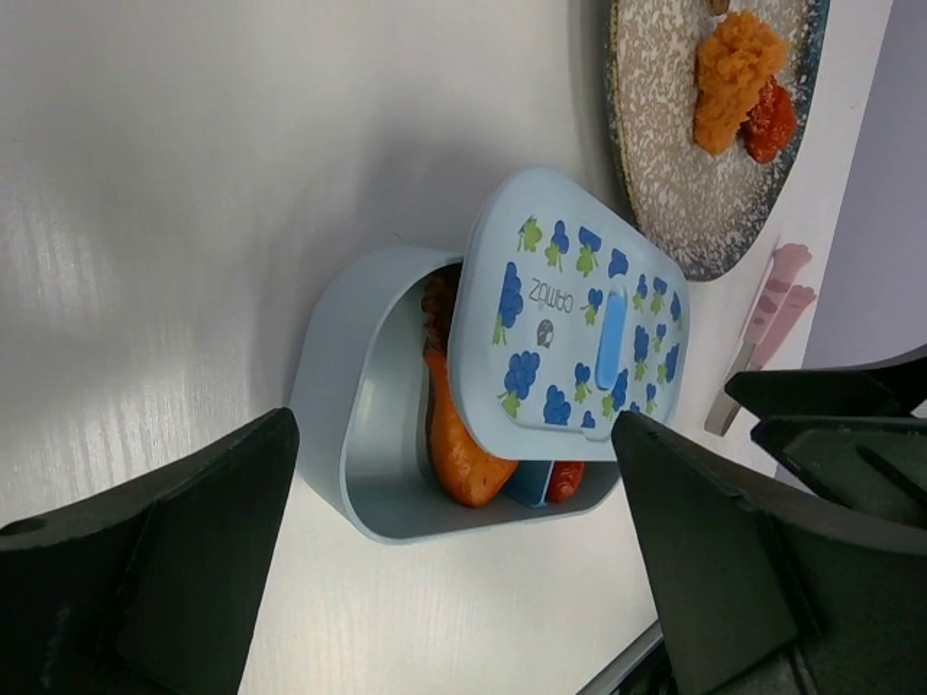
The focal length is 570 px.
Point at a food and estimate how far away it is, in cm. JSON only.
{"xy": [742, 54], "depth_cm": 29.1}
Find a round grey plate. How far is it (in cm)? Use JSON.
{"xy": [703, 206], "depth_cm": 36.2}
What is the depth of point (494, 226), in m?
0.172
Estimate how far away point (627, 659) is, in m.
0.494
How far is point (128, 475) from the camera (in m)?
0.165
